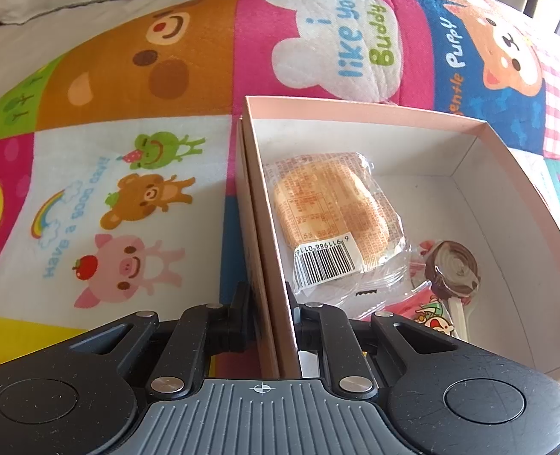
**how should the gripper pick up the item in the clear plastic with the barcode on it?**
grip it gently so the soft food inside doesn't get squashed and the wrapper doesn't tear.

**Is the camera closer to the wrapped bun at 328,211 than to the spot at pixel 230,328? Return a boolean.**
False

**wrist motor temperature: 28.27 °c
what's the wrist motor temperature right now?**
the wrist motor is at 28.27 °c.

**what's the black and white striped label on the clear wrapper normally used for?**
scanning the item at checkout

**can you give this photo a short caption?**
a black gripper reaches over the edge of an open box of snacks on a colorful cartoon cloth.

